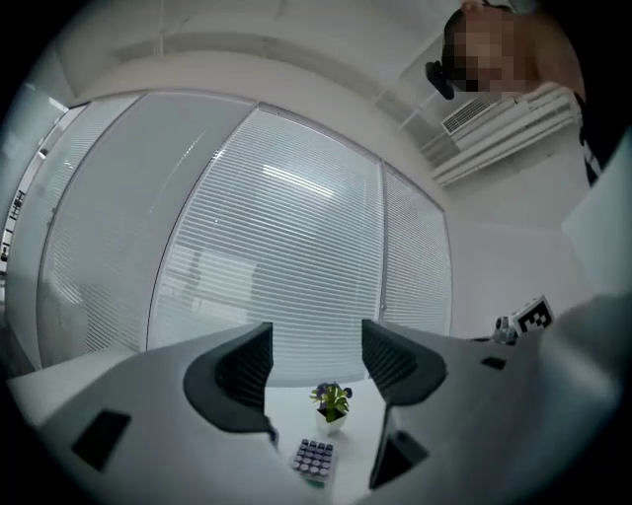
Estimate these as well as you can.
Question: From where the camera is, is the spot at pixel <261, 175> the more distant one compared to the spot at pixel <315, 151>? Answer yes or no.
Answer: No.

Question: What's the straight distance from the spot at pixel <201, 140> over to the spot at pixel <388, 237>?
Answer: My estimate is 119.8 centimeters.

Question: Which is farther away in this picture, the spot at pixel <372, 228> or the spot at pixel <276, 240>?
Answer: The spot at pixel <372, 228> is more distant.

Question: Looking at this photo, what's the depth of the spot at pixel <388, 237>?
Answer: Approximately 89.2 centimeters.

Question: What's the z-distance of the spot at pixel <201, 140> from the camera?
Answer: 53.2 centimeters, roughly.

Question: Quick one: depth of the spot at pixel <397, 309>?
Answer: It's about 81.8 centimeters away.

